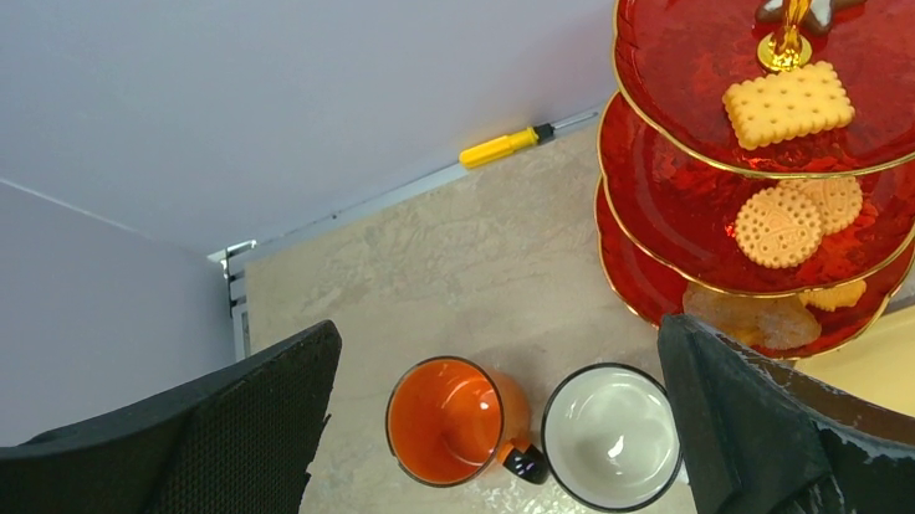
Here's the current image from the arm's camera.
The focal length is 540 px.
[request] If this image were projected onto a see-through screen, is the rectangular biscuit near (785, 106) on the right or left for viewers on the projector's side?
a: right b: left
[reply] a: right
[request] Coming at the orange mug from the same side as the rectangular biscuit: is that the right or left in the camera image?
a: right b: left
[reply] a: right
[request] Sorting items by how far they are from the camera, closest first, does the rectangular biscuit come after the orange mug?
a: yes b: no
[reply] b: no
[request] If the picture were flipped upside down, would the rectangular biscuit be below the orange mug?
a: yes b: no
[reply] a: yes
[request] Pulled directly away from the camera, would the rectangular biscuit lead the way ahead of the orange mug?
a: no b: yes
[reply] a: no
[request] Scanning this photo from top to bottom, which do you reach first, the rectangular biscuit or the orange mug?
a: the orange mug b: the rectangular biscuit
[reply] b: the rectangular biscuit
